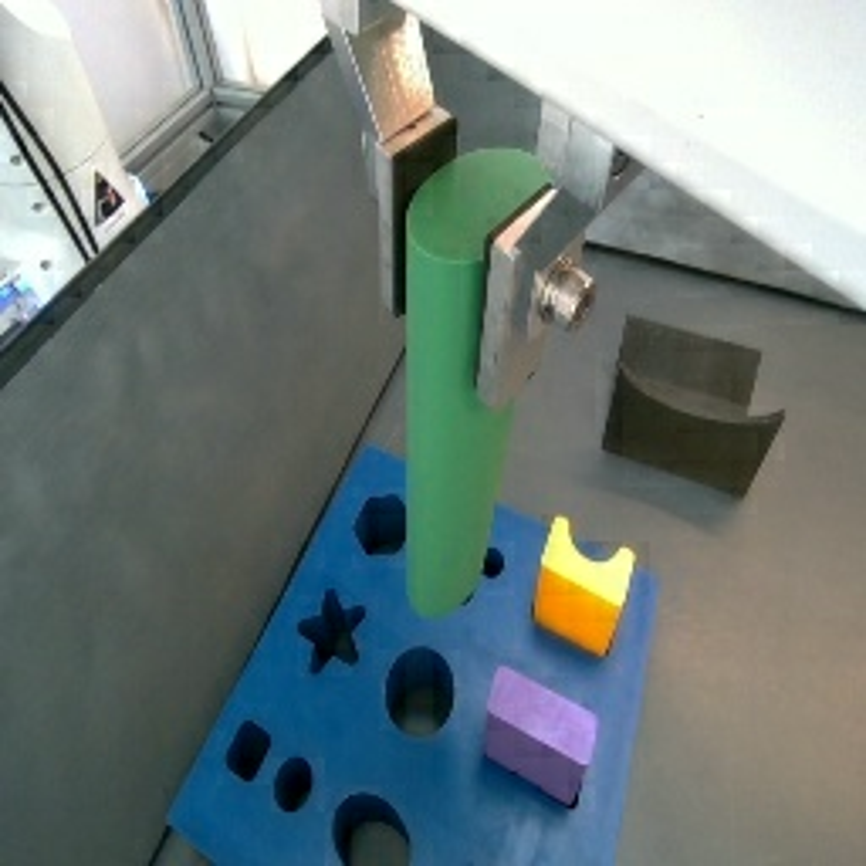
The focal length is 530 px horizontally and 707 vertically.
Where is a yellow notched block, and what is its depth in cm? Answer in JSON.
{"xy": [583, 586], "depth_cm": 30.2}
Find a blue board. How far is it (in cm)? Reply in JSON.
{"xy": [292, 728], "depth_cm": 31.9}
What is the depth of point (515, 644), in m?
0.34
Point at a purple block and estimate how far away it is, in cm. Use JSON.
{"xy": [542, 728], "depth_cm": 26.2}
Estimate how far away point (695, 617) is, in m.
0.39
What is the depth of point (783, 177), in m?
0.06
